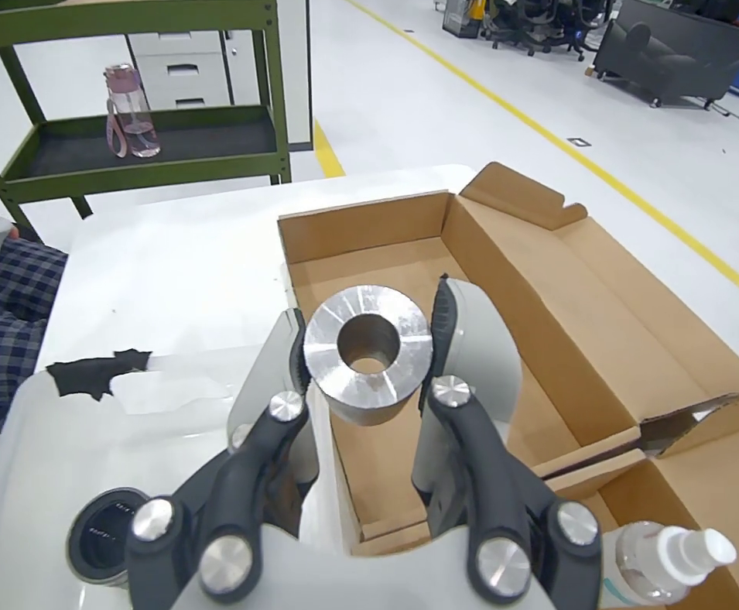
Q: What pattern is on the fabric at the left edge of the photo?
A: It has a checked pattern of crossing lines.
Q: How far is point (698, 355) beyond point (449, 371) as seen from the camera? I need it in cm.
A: 29.2 cm
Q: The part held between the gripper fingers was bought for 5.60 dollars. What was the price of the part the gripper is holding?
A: 5.60 dollars
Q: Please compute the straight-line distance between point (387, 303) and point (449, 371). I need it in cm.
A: 2.8 cm
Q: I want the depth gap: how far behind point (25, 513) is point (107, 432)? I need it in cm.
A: 7.5 cm
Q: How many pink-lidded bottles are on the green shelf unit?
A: Just one
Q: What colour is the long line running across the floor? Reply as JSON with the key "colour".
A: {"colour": "yellow"}
